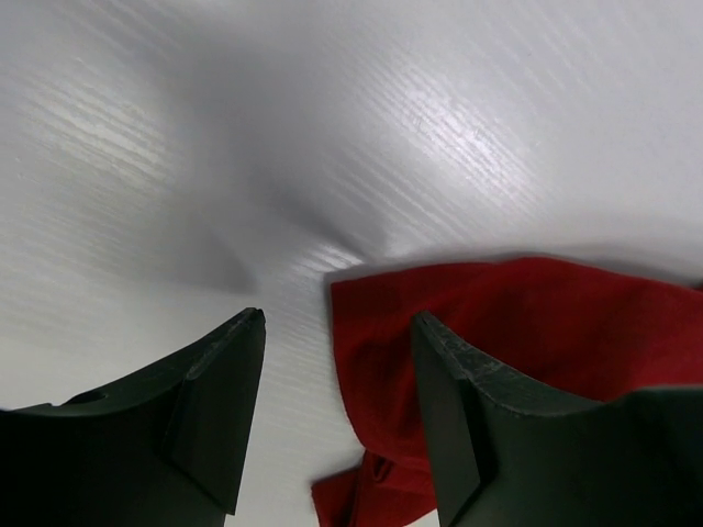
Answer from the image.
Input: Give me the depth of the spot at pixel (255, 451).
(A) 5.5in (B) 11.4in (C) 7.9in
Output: (C) 7.9in
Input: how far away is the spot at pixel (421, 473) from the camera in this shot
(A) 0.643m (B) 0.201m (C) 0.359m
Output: (B) 0.201m
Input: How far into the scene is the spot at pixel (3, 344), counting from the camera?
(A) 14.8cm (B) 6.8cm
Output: (A) 14.8cm
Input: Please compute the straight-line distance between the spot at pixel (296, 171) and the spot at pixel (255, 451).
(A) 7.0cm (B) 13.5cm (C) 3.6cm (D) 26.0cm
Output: (B) 13.5cm
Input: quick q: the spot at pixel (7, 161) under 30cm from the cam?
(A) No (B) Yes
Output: (B) Yes
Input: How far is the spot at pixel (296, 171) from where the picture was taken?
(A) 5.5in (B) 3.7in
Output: (A) 5.5in
